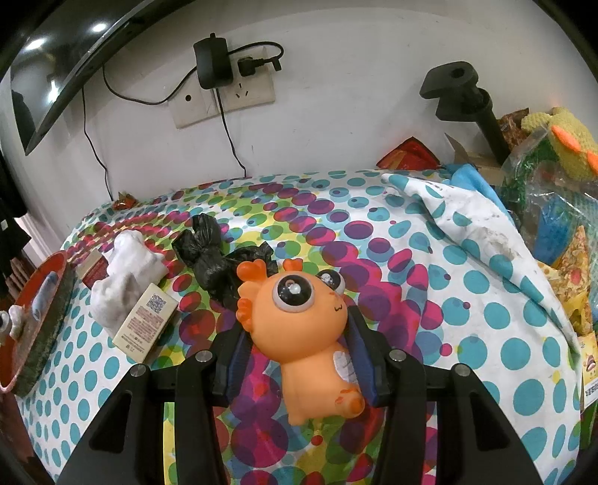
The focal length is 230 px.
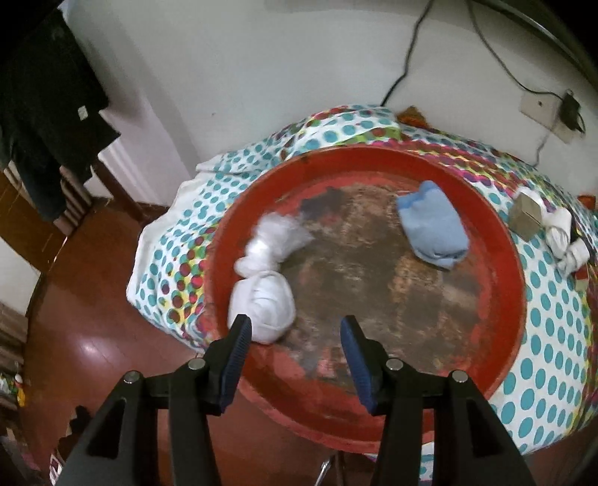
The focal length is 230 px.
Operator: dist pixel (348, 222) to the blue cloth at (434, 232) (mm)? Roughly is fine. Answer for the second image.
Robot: Approximately 96 millimeters
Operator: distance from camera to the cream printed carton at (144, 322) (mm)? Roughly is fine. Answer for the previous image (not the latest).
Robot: Approximately 138 millimeters
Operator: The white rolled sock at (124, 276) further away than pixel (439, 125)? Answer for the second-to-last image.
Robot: No
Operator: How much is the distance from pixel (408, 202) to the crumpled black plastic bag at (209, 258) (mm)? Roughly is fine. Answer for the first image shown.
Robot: Approximately 208 millimeters
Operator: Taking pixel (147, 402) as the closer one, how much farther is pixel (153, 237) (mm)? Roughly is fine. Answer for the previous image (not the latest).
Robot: Approximately 231 millimeters
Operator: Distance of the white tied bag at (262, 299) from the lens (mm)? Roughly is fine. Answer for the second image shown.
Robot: Approximately 169 millimeters
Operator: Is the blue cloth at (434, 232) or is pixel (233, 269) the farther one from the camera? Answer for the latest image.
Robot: Pixel (233, 269)
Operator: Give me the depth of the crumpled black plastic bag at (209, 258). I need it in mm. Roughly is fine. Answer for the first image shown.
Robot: Approximately 173 millimeters
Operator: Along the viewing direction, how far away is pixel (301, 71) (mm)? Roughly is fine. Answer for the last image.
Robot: Approximately 358 millimeters
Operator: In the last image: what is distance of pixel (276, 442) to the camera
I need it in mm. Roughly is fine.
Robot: Approximately 611 millimeters
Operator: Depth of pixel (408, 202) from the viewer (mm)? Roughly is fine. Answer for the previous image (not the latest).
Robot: Approximately 229 millimeters
